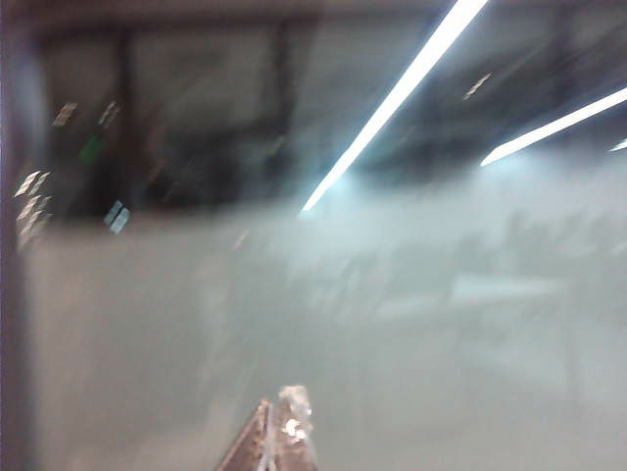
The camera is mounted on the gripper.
How far is pixel x=293, y=15 away from pixel x=285, y=456, in centimeters? Number only. Answer: 286
How far is pixel x=285, y=456 from where the picture was taken, in centimeters? Number only. Answer: 8
Less than 600 centimetres from the camera: is that where pixel x=293, y=15 is? (yes/no) Answer: yes
